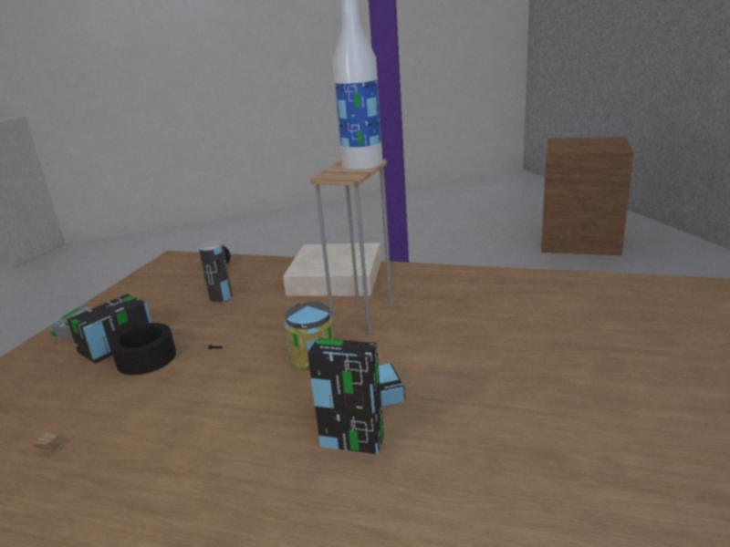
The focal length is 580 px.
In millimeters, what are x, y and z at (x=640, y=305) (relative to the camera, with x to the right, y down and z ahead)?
(542, 64, 1135)

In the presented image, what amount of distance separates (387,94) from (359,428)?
151.6 cm

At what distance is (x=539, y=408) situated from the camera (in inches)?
34.32

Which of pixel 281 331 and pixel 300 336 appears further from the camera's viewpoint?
pixel 281 331

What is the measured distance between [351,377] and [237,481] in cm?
21.2

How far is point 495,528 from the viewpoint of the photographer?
0.679m

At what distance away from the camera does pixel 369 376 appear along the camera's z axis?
0.755 meters

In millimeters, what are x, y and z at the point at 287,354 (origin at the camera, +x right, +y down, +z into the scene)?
(-143, 150, 1071)

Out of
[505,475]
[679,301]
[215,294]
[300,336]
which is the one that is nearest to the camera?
[505,475]

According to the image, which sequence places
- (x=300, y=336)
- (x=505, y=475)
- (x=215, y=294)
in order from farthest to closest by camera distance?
(x=215, y=294)
(x=300, y=336)
(x=505, y=475)

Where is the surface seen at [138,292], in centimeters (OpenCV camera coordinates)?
(-54.3, 4.5, 138.0)

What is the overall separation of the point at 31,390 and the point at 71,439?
0.657ft

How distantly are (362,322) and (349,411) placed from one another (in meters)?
0.383

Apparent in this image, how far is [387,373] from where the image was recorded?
939 millimetres

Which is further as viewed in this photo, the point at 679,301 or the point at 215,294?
the point at 215,294

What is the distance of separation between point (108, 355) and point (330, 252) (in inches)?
21.22

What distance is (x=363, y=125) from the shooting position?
1.016 metres

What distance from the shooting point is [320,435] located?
0.822 meters

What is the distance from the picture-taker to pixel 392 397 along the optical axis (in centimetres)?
90.4

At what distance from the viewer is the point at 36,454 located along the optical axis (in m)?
0.864

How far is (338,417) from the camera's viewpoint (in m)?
0.798

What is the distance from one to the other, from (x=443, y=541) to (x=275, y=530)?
20.3cm
